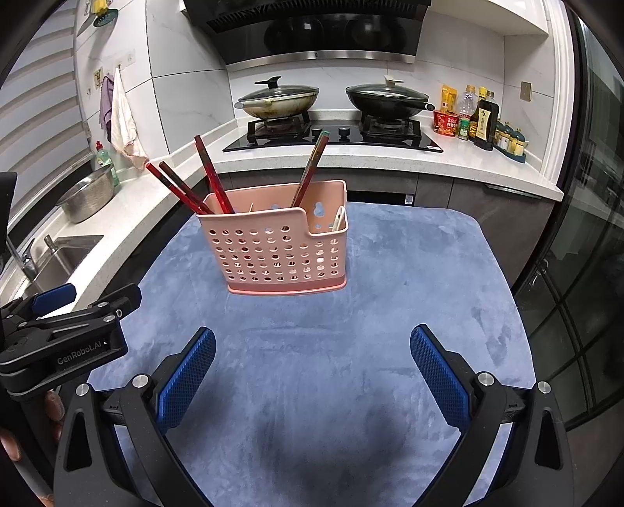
Say the depth of the point at [338, 435]. Reply in plain English. Answer: Roughly 21.2 cm.
Say the depth of the point at [263, 232]. Reply in plain English. Answer: Roughly 28.1 cm.
Say the depth of the point at [364, 304]. Reply in plain English. Answer: Roughly 33.7 cm.
Say the depth of the point at [433, 295]. Reply in plain English. Answer: Roughly 33.8 cm.
Say the depth of the point at [472, 130]. Reply in plain English. Answer: Roughly 80.1 cm.
Say the depth of the point at [233, 405]. Reply in plain English. Answer: Roughly 24.2 cm.
